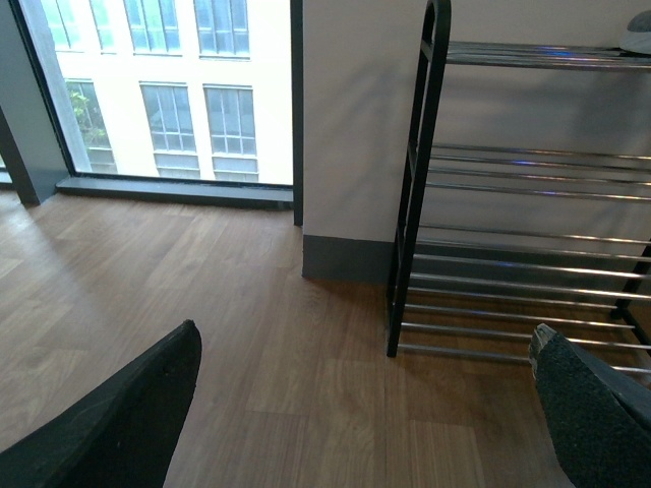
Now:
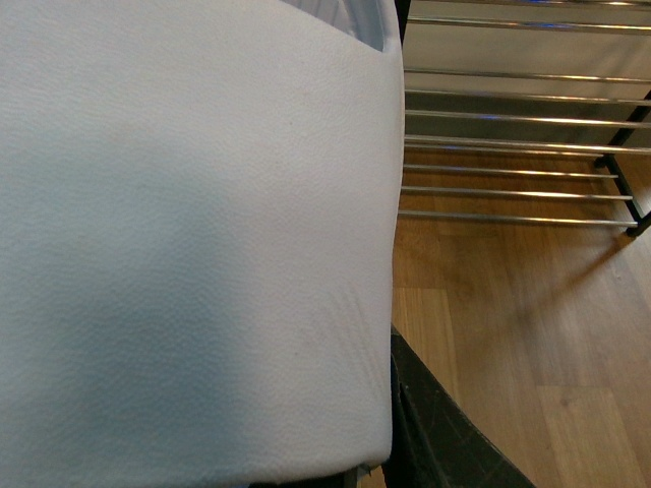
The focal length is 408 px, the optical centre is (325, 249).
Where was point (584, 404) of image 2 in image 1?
out of view
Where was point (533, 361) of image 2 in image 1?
out of view
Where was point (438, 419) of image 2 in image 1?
on the gripper
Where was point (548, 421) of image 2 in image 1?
out of view
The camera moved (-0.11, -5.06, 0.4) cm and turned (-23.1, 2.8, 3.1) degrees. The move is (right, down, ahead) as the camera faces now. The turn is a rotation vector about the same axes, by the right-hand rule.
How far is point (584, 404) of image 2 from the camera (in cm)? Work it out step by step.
Same point in image 1: out of view, so can't triangulate
Estimated depth ≈ 52.0 cm
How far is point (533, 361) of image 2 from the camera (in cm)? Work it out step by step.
Same point in image 1: out of view, so can't triangulate
Estimated depth ≈ 54.7 cm
